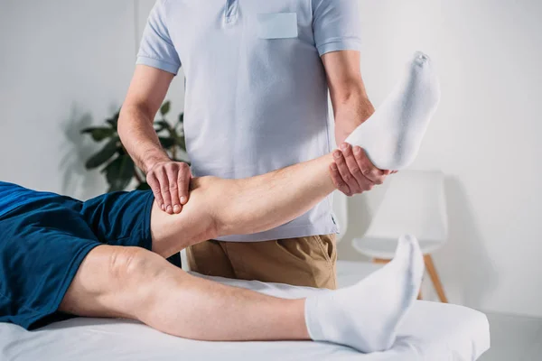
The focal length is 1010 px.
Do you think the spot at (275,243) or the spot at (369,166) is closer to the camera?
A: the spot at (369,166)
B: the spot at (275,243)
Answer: A
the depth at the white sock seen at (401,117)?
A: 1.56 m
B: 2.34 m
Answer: B
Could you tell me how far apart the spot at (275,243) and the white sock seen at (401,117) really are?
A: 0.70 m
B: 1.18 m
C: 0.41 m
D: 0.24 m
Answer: A
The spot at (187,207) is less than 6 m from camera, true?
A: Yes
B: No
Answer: A
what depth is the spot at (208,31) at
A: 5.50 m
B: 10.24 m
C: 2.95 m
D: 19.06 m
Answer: C
